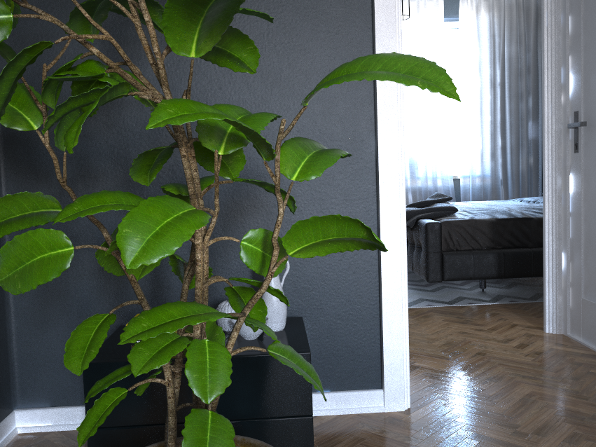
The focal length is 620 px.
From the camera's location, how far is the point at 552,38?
3207mm

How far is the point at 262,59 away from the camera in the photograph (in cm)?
225

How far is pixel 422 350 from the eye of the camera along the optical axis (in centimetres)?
311

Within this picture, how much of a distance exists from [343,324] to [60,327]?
3.42 feet

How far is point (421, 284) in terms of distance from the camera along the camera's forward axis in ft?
16.1

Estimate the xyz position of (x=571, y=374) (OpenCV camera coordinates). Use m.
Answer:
(1.18, 0.65, 2.67)

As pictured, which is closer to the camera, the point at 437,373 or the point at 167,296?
the point at 167,296

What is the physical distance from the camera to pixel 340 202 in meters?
2.30

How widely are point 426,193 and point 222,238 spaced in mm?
5830

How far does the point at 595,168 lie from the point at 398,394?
1524 mm

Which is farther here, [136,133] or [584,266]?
[584,266]

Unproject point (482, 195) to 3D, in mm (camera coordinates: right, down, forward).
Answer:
(2072, -318, 6920)

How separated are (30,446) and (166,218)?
5.03 ft

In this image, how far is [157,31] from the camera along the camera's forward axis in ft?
7.30

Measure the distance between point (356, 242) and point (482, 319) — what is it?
9.17ft

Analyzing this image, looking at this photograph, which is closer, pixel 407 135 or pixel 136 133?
pixel 136 133

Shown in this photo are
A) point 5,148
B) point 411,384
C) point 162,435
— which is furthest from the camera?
point 411,384

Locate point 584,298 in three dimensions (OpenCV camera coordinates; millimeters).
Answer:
(1449, 377, 3118)

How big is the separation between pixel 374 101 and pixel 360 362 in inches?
38.6

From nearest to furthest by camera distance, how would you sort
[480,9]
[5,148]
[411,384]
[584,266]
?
[5,148] < [411,384] < [584,266] < [480,9]

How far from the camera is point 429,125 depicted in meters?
6.80

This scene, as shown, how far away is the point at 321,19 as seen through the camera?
7.38ft

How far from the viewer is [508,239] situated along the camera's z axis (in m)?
4.21
